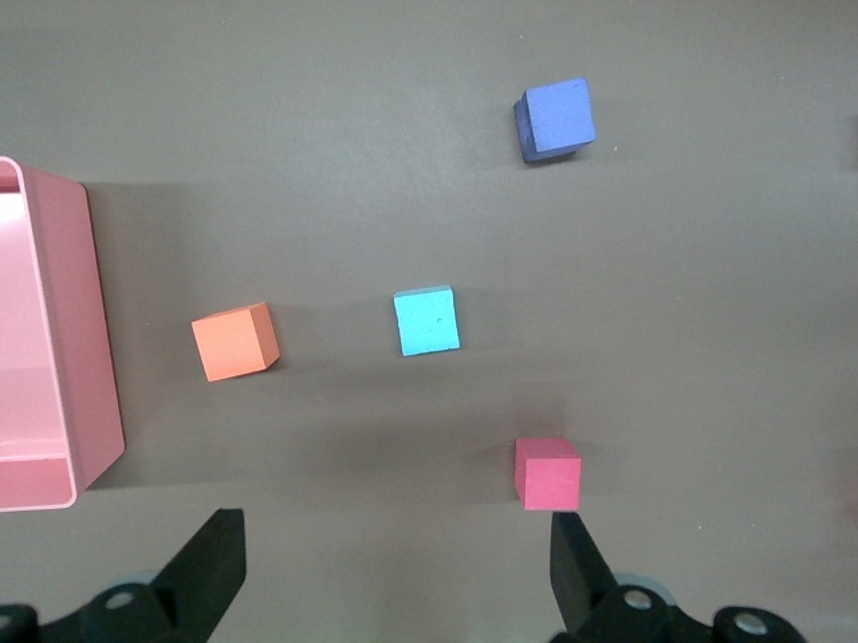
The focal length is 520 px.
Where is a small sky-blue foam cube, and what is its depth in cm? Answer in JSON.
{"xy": [426, 308], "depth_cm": 51.1}
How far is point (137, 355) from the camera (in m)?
0.57
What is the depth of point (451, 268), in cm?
56.7
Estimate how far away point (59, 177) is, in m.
0.49
